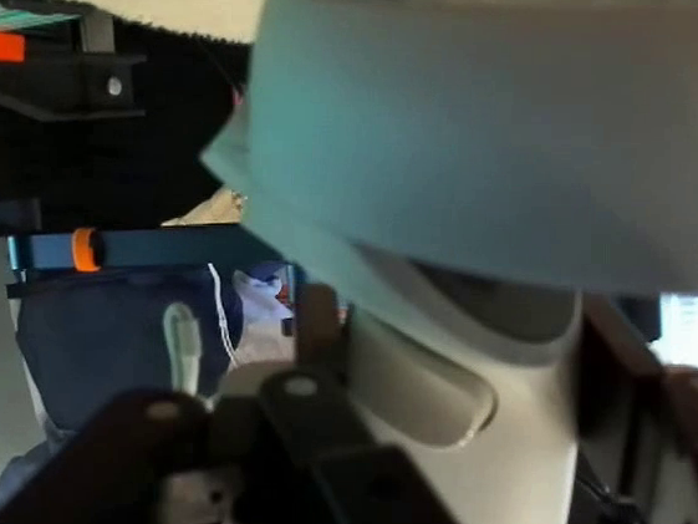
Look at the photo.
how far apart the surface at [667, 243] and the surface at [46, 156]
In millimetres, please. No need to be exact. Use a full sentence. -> The segment joining the surface at [667, 243] and the surface at [46, 156] has a length of 1189 mm.
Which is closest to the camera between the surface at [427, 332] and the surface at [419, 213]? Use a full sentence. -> In the comparison between the surface at [427, 332] and the surface at [419, 213], the closer to the camera is the surface at [419, 213].
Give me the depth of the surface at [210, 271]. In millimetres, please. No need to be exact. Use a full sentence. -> The camera sees the surface at [210, 271] at a depth of 1087 mm.
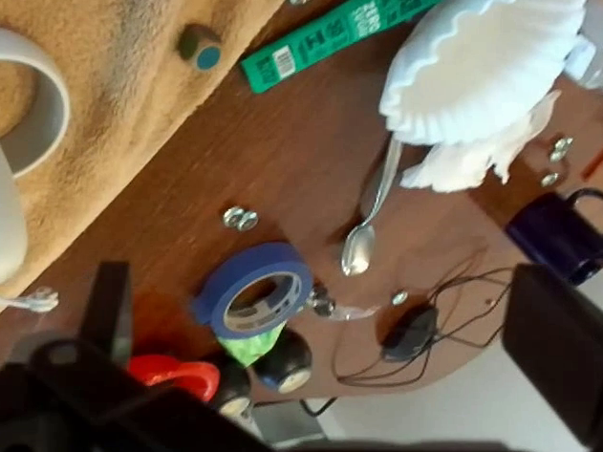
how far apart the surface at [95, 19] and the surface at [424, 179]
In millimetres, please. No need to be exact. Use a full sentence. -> The segment joining the surface at [95, 19] and the surface at [424, 179] has a length of 340 mm.
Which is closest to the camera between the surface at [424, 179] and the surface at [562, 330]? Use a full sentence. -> In the comparison between the surface at [424, 179] and the surface at [562, 330], the closer to the camera is the surface at [562, 330].
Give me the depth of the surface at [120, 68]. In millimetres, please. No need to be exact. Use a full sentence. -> The camera sees the surface at [120, 68] at a depth of 376 mm.
